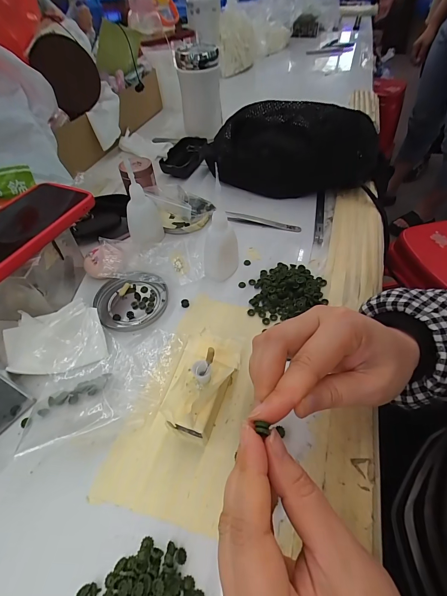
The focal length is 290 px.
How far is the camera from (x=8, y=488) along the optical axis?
21.6 centimetres

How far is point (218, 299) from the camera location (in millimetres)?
324

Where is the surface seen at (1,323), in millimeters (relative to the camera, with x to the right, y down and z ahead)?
(-241, 27, 313)

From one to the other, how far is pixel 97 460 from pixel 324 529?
0.567ft

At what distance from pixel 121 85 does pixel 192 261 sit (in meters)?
0.442

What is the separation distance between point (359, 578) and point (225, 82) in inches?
43.87

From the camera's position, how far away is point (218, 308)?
0.315m

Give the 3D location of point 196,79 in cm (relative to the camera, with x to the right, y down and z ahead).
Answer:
(-4.7, -38.0, 50.2)

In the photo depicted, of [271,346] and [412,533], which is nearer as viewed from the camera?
[271,346]

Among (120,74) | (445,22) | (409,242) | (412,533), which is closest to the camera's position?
(412,533)

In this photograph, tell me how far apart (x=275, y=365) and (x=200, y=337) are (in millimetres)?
100

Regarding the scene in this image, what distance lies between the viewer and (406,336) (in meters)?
0.225

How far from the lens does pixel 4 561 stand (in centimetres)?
19.2

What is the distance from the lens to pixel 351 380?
0.574 feet

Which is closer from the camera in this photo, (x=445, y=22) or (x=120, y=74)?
(x=120, y=74)

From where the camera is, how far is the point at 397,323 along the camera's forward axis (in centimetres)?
24.2

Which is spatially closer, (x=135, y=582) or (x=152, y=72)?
(x=135, y=582)

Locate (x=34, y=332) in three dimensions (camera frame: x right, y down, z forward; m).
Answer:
(-0.183, 0.034, 0.281)

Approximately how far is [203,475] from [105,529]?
0.243ft

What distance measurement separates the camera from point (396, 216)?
5.028 feet

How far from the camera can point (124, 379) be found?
26.1 centimetres

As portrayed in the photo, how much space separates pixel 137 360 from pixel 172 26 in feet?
3.981

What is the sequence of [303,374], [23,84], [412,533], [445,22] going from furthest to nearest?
[445,22], [23,84], [412,533], [303,374]
